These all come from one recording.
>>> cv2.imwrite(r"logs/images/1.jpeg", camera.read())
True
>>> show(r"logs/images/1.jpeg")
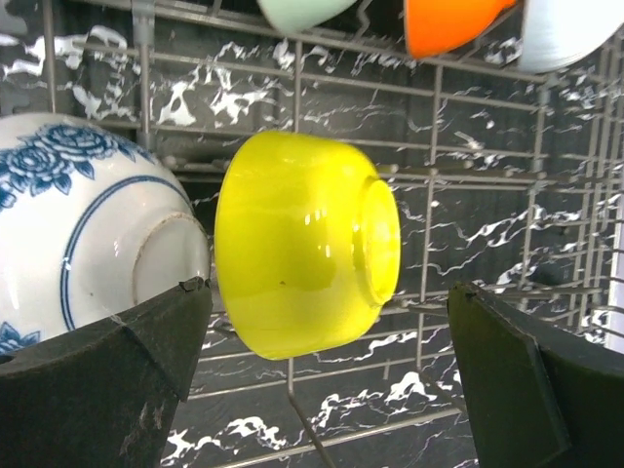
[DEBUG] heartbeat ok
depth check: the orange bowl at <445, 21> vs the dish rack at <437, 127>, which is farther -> The dish rack.
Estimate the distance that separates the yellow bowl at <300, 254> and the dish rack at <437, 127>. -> About 23.8 centimetres.
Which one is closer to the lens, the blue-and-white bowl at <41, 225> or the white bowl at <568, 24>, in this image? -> The blue-and-white bowl.
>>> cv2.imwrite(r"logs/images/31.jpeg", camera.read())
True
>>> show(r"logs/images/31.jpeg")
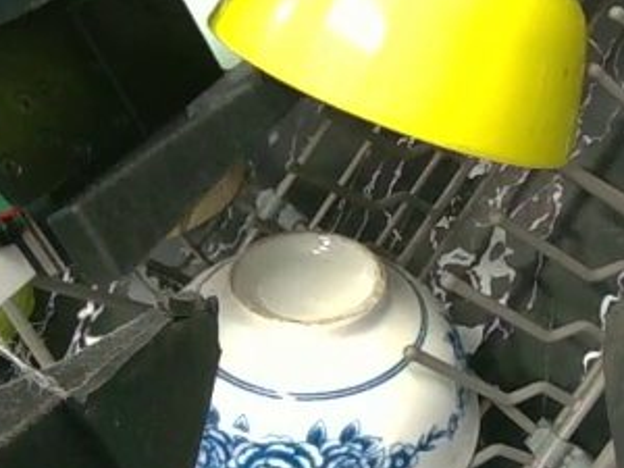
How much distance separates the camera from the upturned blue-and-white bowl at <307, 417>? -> About 25.9 centimetres.
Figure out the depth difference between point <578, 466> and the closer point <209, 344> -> About 15.5 centimetres.
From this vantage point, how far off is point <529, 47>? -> About 22.0 centimetres.
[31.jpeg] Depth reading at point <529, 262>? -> About 38.5 centimetres.
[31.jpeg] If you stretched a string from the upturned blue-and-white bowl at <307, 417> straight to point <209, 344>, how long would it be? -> About 11.4 centimetres.
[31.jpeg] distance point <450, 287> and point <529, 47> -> About 20.6 centimetres.
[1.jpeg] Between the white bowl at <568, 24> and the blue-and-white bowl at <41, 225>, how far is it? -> About 28.1 centimetres.
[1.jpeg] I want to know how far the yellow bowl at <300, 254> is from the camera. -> About 16.8 centimetres.
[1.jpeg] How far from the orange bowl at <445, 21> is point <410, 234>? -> About 18.0 centimetres.
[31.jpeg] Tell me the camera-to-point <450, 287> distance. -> About 41.2 centimetres.
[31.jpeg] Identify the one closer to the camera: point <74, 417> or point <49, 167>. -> Point <74, 417>.
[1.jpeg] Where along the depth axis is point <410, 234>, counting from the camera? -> About 36.3 centimetres.
